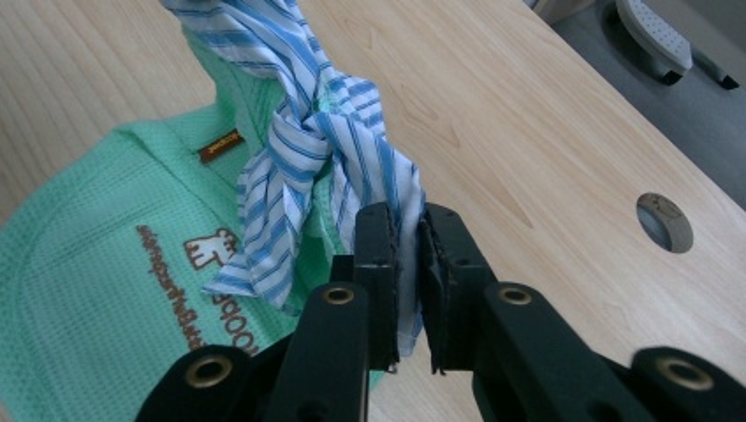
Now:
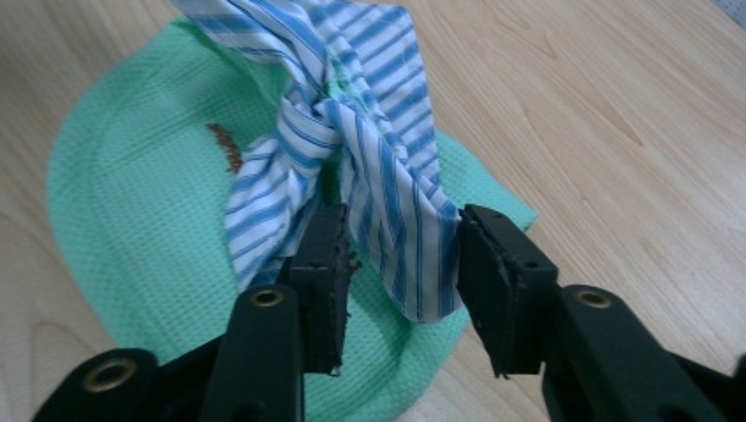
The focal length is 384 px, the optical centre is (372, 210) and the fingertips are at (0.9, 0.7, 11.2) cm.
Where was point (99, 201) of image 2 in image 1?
[26, 302]
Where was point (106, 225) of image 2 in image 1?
[29, 326]
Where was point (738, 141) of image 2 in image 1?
[619, 217]
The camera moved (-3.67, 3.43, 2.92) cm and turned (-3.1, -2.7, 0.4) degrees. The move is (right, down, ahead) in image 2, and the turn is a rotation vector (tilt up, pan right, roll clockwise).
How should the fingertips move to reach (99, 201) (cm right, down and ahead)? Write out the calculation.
Match in image 1: (26, 302)
Lens distortion: small
With the camera's turn undone = (26, 302) rotated by (3.1, 2.7, -0.4) degrees = (62, 279)
Shift in y = 279 − 201 = 78 px
Pixels from centre = 279 − 210 = 69 px
Depth = (focal length × move down − pixels from centre × move ahead) ÷ shift = (384 × 3.43 − 69 × 2.92) ÷ 78 = (1317.12 − 201.48) ÷ 78 = 1115.64 ÷ 78 = 14.3 cm
Right of the camera ≈ -10.3 cm
Down from the camera ≈ -0.3 cm
Offset = (right, down, depth) − fingertips = (-10.3, -0.3, 14.3) − (0.9, 0.7, 11.2) = (-11.2, -1.0, 3.1) cm
Would the fingertips close on that exact spot? no
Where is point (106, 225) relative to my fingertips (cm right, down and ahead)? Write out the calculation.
Match in image 1: (29, 326)
Lens distortion: small
With the camera's turn undone = (29, 326) rotated by (3.1, 2.7, -0.4) degrees = (65, 302)
Shift in y = 302 − 225 = 77 px
Pixels from centre = 302 − 210 = 92 px
Depth = (focal length × move down − pixels from centre × move ahead) ÷ shift = (384 × 3.43 − 92 × 2.92) ÷ 77 = (1317.12 − 268.64) ÷ 77 = 1048.48 ÷ 77 = 13.6 cm
Right of the camera = (x − centre x) × depth ÷ focal length = (106 − 372) × 13.6 ÷ 384 = -9.4 cm
Down from the camera = (y − centre y) × depth ÷ focal length = (225 − 210) × 13.6 ÷ 384 = 0.5 cm
Offset = (right, down, depth) − fingertips = (-9.4, 0.5, 13.6) − (0.9, 0.7, 11.2) = (-10.3, -0.2, 2.4) cm
Would the fingertips close on that exact spot? no
